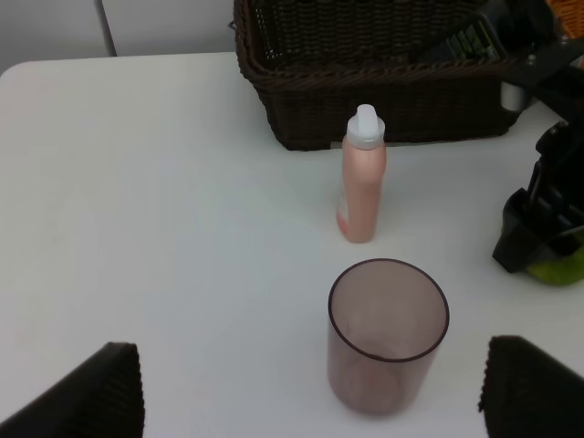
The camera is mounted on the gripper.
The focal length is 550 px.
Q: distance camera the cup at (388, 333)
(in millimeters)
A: The depth is 386 mm.
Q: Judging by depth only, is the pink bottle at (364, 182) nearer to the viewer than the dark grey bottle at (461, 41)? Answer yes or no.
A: yes
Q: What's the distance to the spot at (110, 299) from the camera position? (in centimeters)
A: 43.3 cm, roughly.
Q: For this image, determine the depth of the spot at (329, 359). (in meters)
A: Its depth is about 0.356 m.
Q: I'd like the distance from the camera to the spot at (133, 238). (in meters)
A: The camera is 0.472 m from the spot at (133, 238).
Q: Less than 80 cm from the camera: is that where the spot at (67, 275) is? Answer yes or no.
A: yes
